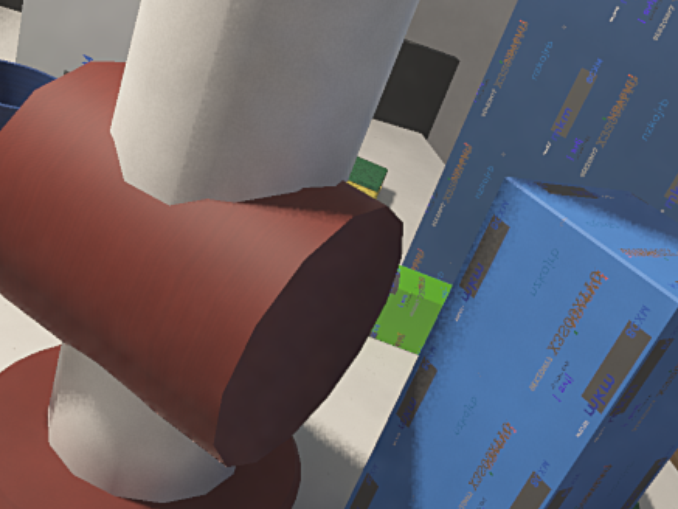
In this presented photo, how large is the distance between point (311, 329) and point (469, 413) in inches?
2.38

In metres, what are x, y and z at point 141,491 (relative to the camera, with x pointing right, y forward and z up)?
(-0.077, 0.289, -0.092)

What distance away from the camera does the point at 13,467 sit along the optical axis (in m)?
0.284

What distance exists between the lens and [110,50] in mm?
506

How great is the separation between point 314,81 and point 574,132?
34.8cm

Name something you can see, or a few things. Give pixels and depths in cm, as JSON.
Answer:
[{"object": "box", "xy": [528, 435], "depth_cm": 22.2}]

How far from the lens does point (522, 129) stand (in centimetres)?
55.8

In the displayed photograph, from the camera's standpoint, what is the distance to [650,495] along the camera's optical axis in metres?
0.476

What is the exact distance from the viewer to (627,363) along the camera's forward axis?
19.7 centimetres

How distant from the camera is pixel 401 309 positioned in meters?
0.520

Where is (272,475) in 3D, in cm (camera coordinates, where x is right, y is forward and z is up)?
(-3.0, 32.7, -9.8)

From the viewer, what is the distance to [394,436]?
26.9 centimetres

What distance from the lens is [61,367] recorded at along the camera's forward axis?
0.294m
